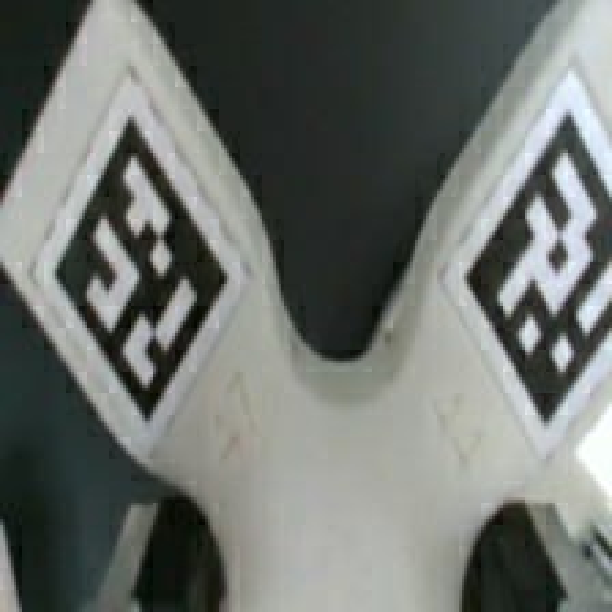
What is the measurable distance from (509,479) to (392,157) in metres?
0.121

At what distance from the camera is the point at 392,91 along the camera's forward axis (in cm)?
17.7

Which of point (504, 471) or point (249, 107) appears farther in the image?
point (249, 107)

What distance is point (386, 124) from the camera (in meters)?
0.178

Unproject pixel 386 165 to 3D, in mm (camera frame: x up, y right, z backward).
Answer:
(32, 32, -181)

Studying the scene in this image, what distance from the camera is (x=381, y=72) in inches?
6.91

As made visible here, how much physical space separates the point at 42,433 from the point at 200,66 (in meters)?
0.115

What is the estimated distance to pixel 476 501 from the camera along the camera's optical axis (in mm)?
72

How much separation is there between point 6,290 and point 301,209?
0.126 meters

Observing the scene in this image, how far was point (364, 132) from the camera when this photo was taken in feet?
0.586

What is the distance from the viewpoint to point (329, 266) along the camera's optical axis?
186 mm

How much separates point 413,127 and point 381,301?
1.72 inches

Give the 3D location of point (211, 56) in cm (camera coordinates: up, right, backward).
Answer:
(5.5, -3.9, -17.2)

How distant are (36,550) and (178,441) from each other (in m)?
0.175

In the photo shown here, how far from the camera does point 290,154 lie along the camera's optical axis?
0.586 feet

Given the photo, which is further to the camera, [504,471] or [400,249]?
[400,249]

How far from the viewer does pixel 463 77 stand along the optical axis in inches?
6.97

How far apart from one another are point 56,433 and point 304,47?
0.470 feet

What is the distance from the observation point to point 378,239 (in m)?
0.185

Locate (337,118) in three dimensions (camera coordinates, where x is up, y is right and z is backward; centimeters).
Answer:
(4.2, 1.1, -17.7)
